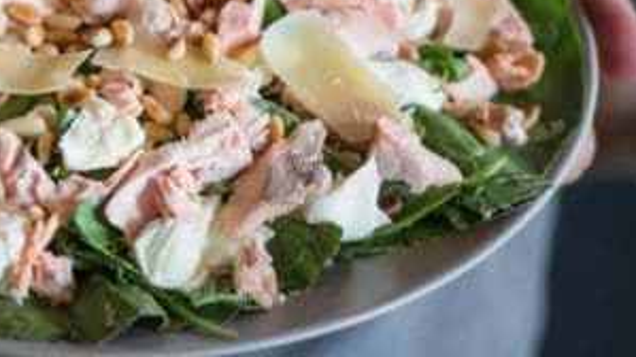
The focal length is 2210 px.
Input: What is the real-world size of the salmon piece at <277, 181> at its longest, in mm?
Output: 50 mm
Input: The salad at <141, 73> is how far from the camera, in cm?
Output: 79.4 cm
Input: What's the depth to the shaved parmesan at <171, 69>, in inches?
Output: 31.3 in
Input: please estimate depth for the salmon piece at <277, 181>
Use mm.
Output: 763 mm
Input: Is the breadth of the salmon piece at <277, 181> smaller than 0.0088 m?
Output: no
